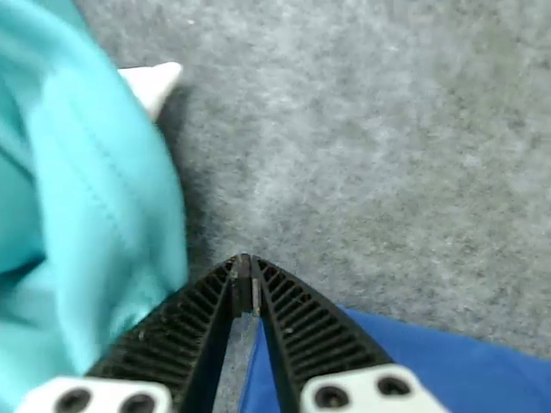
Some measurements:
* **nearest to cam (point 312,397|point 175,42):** Point 312,397.
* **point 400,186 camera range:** 132 millimetres.
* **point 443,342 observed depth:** 137 millimetres.
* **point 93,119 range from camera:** 93 millimetres.
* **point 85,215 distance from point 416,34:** 110 millimetres.
